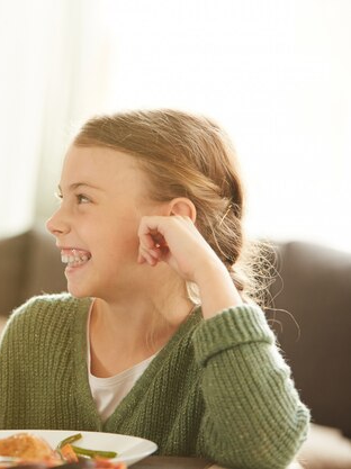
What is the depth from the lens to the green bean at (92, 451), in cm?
177.8
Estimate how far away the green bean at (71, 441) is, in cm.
185.3
